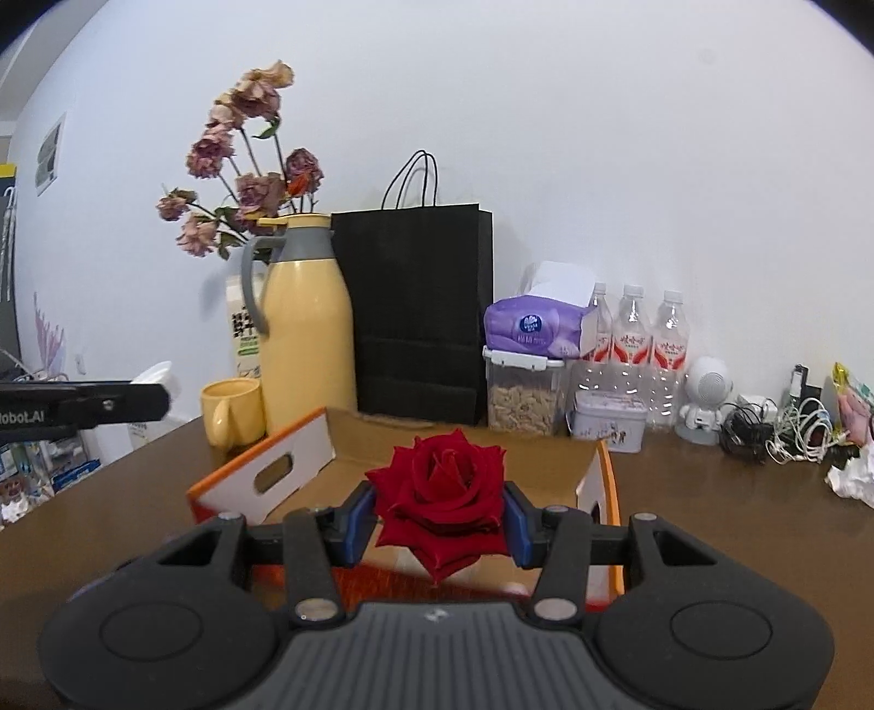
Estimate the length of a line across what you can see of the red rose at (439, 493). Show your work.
Real size ≈ 4.5 cm
Edge pixels: (431, 437), (452, 573)
Size in the image = √((452 - 431)² + (573 - 437)²) = 138 px
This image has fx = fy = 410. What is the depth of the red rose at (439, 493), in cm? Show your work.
Depth = focal length × real size / size in the image = 410 × 4.5 / 138 = 13.4 cm
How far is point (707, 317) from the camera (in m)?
0.55
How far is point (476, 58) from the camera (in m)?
0.53
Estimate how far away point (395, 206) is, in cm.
64.7
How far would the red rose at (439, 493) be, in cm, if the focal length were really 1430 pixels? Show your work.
Depth = focal length × real size / size in the image = 1430 × 4.5 / 138 = 46.6 cm
